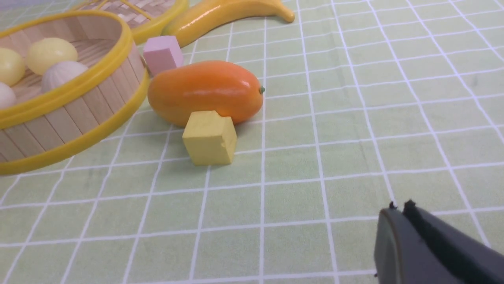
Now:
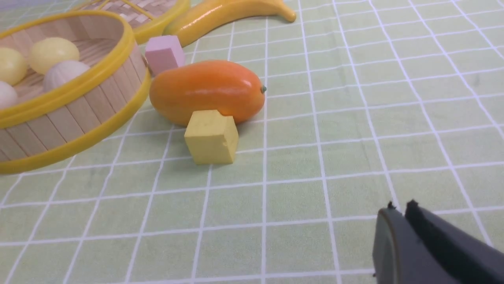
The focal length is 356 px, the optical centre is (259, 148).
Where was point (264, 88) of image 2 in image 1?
[262, 89]
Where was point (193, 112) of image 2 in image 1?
[192, 113]
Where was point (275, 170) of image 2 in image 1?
[273, 171]
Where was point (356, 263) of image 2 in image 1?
[354, 264]
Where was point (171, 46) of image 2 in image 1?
[169, 47]
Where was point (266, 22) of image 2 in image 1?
[264, 22]
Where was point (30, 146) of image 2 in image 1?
[27, 147]
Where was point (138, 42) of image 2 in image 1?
[137, 43]
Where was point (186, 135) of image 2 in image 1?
[184, 135]
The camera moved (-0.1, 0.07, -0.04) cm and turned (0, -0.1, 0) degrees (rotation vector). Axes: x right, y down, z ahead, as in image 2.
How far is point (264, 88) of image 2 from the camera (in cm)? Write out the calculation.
Match in image 1: (262, 89)
Lens distortion: small
Corrected for the turn = (262, 89) rotated by (0, 0.1, 0) degrees = (263, 89)
Disparity in x = 263 − 264 = -1 px, too small to triangulate
Depth by eye ≈ 34.6 cm
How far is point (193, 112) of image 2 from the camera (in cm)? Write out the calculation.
Match in image 1: (192, 113)
Lens distortion: small
Corrected for the turn = (192, 113) rotated by (0, 0.1, 0) degrees = (193, 113)
Disparity in y = 113 − 112 = 1 px, too small to triangulate
Depth by eye ≈ 33.5 cm
